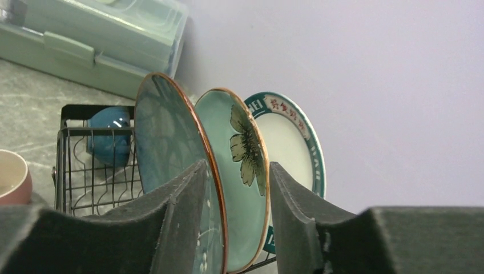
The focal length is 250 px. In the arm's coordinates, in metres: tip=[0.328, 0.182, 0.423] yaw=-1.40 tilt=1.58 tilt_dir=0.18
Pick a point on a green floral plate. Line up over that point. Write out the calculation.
Green floral plate: at (222, 111)
Where the gripper would land: (222, 185)
Offset right in the image ≈ 0.010 m
Offset up in the image ≈ 0.121 m
Image right, in the arm's axes = (cos(yaw), sin(yaw)) = (cos(-1.40), sin(-1.40)) = (0.170, -0.985)
Image up, in the arm's axes = (-sin(yaw), cos(yaw)) = (0.985, 0.170)
Move = offset right × image right + offset up × image up = 0.010 × (0.170, -0.985) + 0.121 × (0.985, 0.170) = (0.121, 0.011) m
Target = tip + move = (0.328, 0.182) + (0.121, 0.011) = (0.449, 0.193) m
Length of the move = √(0.121² + 0.011²) = 0.121 m
Lined up before the move (within 0.02 m)? 0.121 ≥ 0.02, so no
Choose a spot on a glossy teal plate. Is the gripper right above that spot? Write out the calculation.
Glossy teal plate: at (170, 137)
Where the gripper would land: (222, 185)
Offset right in the image ≈ -0.037 m
Offset up in the image ≈ 0.078 m
Image right, in the arm's axes = (cos(yaw), sin(yaw)) = (cos(-1.40), sin(-1.40)) = (0.170, -0.985)
Image up, in the arm's axes = (-sin(yaw), cos(yaw)) = (0.985, 0.170)
Move = offset right × image right + offset up × image up = -0.037 × (0.170, -0.985) + 0.078 × (0.985, 0.170) = (0.071, 0.050) m
Target = tip + move = (0.328, 0.182) + (0.071, 0.050) = (0.399, 0.232) m
Length of the move = √(0.071² + 0.050²) = 0.087 m
Lined up (within 0.02 m)? 0.087 ≥ 0.02, so no
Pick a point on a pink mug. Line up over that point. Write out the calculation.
Pink mug: at (15, 168)
Where the gripper would land: (222, 185)
Offset right in the image ≈ -0.240 m
Offset up in the image ≈ 0.132 m
Image right, in the arm's axes = (cos(yaw), sin(yaw)) = (cos(-1.40), sin(-1.40)) = (0.170, -0.985)
Image up, in the arm's axes = (-sin(yaw), cos(yaw)) = (0.985, 0.170)
Move = offset right × image right + offset up × image up = -0.240 × (0.170, -0.985) + 0.132 × (0.985, 0.170) = (0.089, 0.259) m
Target = tip + move = (0.328, 0.182) + (0.089, 0.259) = (0.417, 0.441) m
Length of the move = √(0.089² + 0.259²) = 0.274 m
Lined up before the move (within 0.02 m)? 0.274 ≥ 0.02, so no
